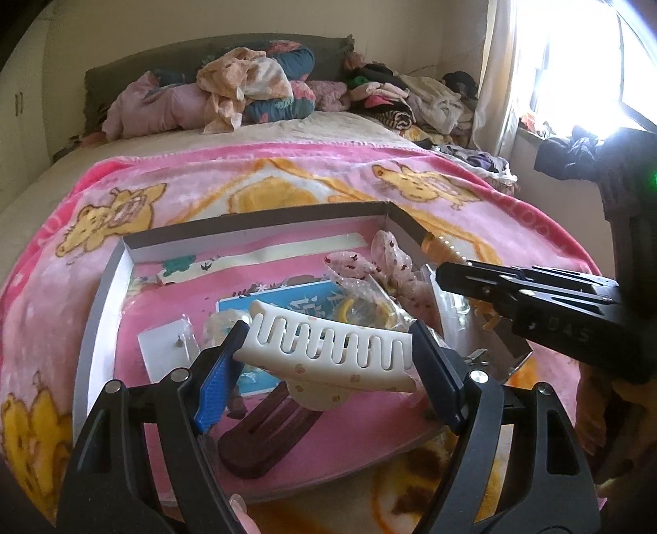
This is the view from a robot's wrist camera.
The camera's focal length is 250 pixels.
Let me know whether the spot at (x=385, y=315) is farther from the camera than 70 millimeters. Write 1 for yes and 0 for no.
1

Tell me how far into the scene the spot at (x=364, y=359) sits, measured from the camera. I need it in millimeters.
Its depth is about 92 millimeters.

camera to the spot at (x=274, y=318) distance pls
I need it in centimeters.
9.5 centimeters, roughly.

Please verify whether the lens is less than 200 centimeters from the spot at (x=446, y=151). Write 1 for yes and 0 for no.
1

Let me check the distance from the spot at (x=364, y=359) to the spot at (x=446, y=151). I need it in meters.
They're about 1.579 meters apart.

